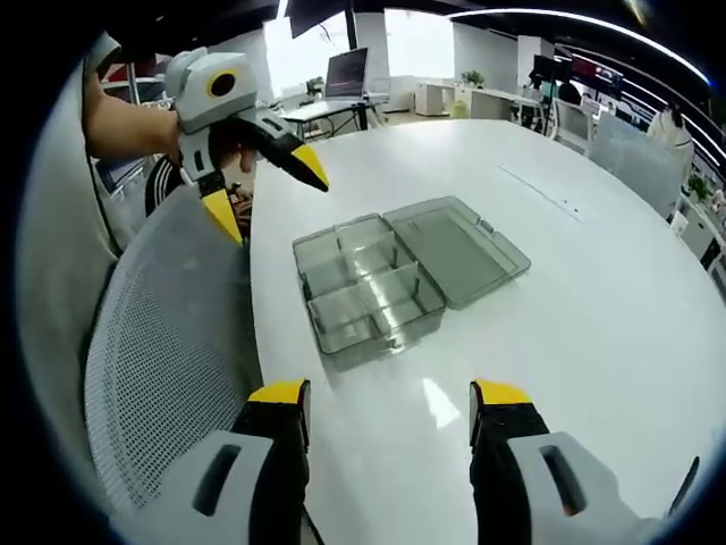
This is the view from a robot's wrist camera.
Q: Give me the range from the camera to the white table at <567, 341>. Use mm. Reply in plain English.
A: It's about 205 mm away.
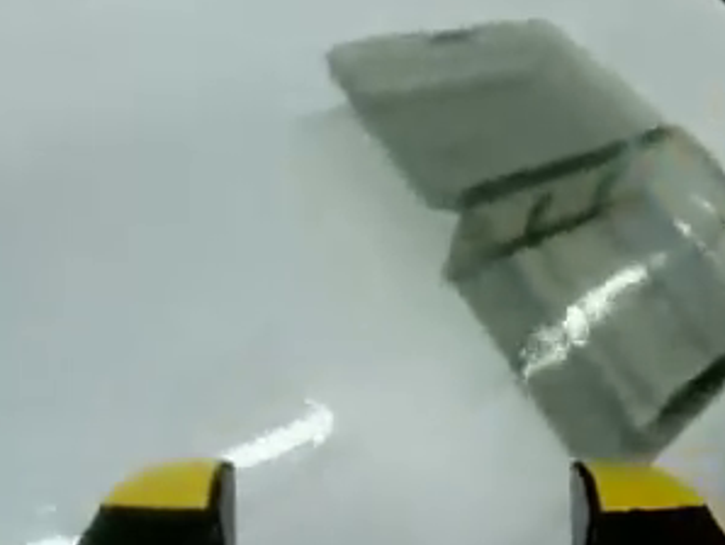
Q: Give me the range from the camera to the surface at <300, 54>. Use mm. Reply in plain English.
A: It's about 318 mm away.
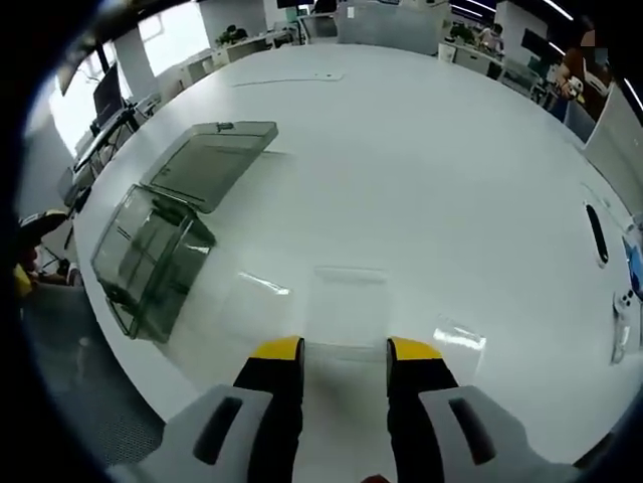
Q: Give me the range from the camera to the box at <161, 236>. Use mm. Reply in plain English.
A: It's about 176 mm away.
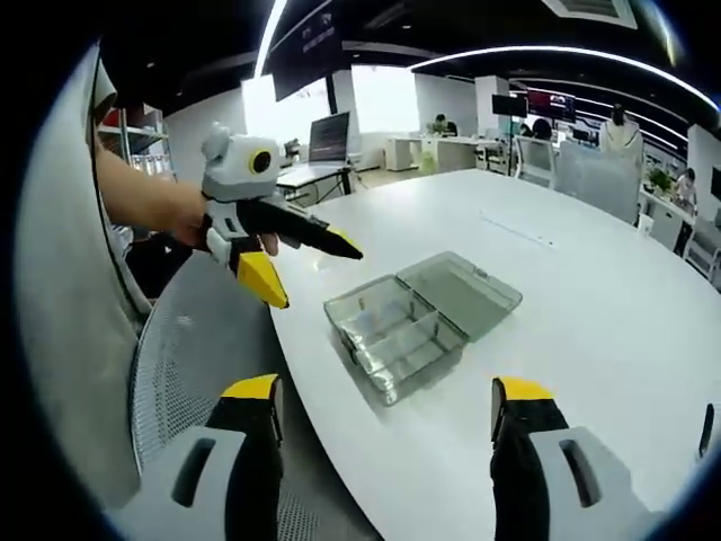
Q: Give me the range from the camera to the lid at <468, 287>. Use mm. Reply in plain English.
A: It's about 356 mm away.
